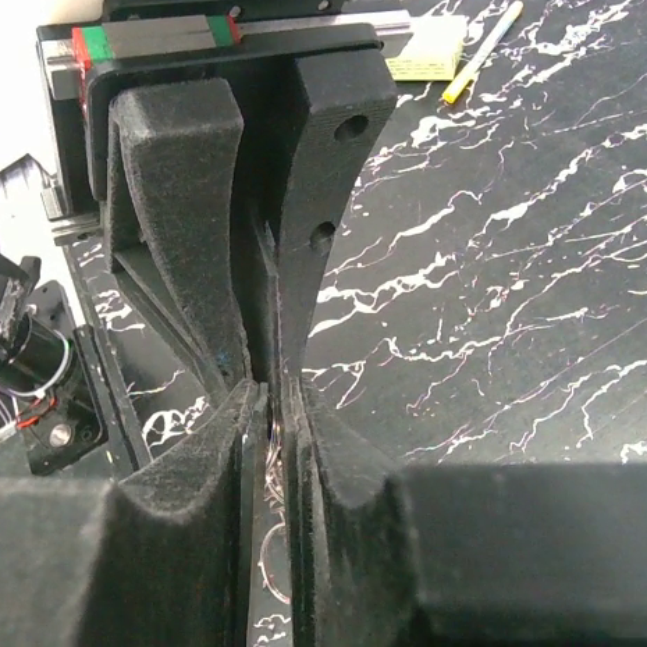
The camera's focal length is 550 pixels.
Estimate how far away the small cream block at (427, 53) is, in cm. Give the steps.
Physical size ≈ 6.3 cm
Endpoints: (427, 16), (427, 80)
Size in the image = 80 - 16 = 64 px
Depth = focal length * physical size / size in the image = 550 * 6.3 / 64 = 54.1 cm
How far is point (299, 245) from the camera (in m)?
0.137
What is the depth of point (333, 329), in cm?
43.1
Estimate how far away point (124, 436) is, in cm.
44.2
